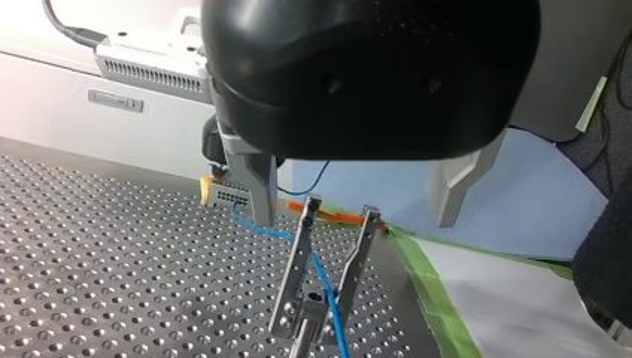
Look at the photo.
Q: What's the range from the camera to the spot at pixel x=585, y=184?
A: 38.0 in
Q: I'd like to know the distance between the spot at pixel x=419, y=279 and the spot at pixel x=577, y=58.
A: 32.1 in
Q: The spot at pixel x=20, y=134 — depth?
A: 40.7 in
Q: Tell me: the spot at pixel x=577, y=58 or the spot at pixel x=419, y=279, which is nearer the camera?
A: the spot at pixel x=419, y=279
